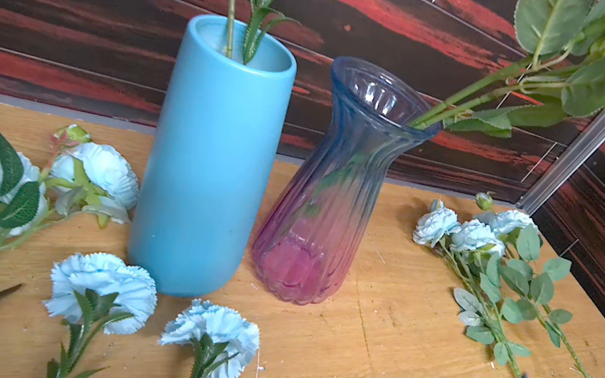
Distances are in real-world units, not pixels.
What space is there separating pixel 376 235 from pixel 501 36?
326mm

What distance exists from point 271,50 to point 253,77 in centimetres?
5.3

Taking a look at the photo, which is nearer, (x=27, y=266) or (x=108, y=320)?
(x=108, y=320)

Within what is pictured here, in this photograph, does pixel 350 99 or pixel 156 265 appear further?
pixel 156 265

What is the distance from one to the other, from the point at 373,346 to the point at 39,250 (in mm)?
308

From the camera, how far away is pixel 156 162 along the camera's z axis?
0.290 meters

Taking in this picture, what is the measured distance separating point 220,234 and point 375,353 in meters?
0.201

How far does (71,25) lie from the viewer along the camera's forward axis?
0.418 metres

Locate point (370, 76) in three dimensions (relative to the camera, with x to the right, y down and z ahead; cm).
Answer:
(6.3, -9.3, 32.3)

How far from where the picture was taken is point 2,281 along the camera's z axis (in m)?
0.314

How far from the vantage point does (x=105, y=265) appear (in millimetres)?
285

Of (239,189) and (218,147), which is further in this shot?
(239,189)

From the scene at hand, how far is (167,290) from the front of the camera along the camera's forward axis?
1.119ft

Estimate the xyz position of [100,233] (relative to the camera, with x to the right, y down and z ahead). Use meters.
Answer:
(-0.178, 0.038, 0.369)

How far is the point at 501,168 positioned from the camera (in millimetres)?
709

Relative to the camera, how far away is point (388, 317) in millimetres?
419

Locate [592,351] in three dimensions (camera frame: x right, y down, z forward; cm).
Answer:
(45.5, 23.9, 51.6)

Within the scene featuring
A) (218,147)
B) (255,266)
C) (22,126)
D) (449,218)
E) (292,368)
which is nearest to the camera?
(218,147)

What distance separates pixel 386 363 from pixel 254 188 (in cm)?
22.5

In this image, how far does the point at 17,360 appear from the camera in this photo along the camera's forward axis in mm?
282

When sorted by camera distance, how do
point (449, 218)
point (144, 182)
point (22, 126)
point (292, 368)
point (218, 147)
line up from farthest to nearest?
point (449, 218)
point (22, 126)
point (292, 368)
point (144, 182)
point (218, 147)

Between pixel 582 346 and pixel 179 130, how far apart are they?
0.627 m

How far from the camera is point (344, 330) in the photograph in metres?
0.386
